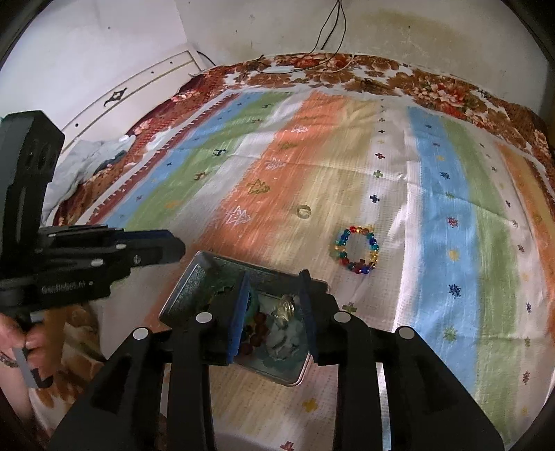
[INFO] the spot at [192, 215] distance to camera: 34 cm.
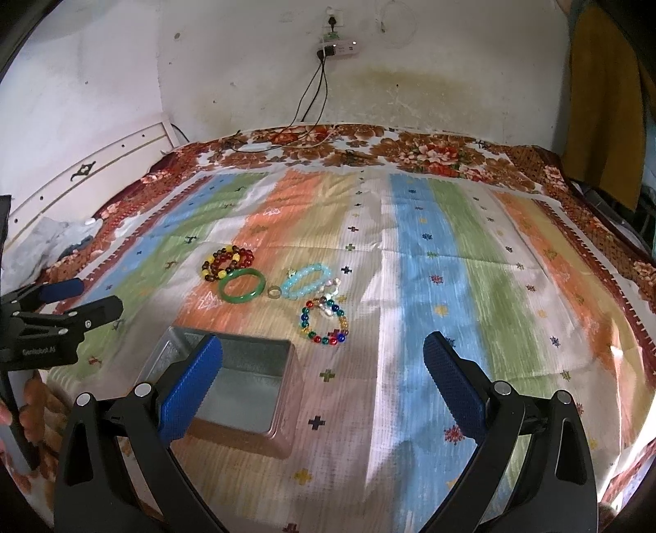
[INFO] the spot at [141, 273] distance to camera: 40 cm.
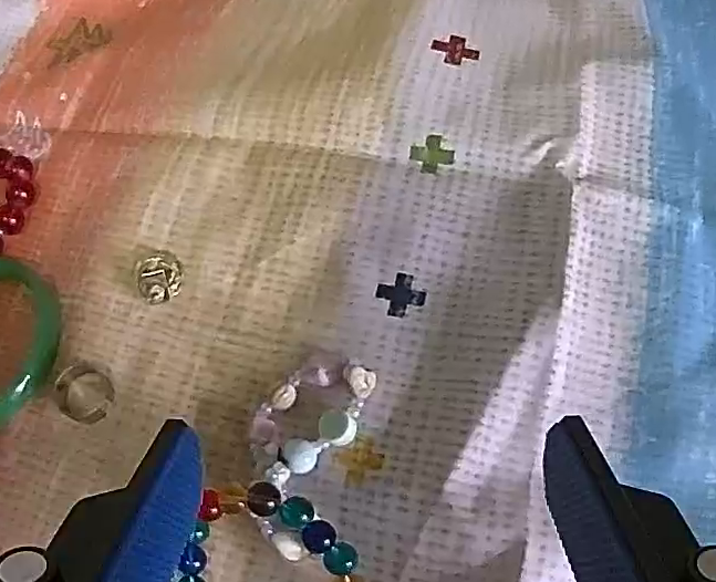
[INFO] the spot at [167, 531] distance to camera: 10 cm.
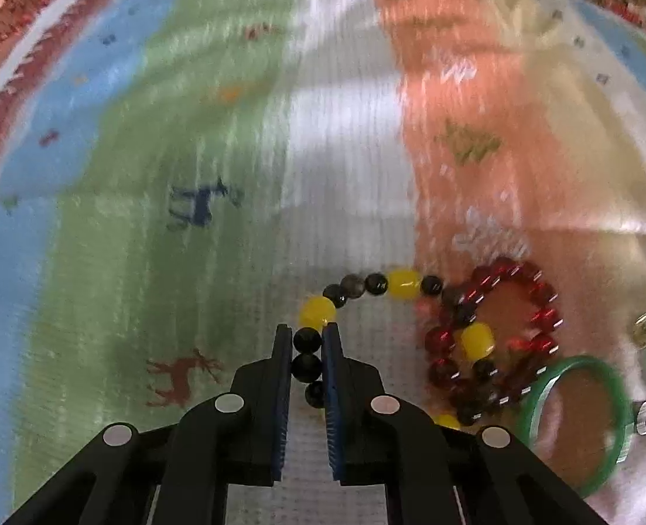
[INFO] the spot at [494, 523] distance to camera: 5 cm.
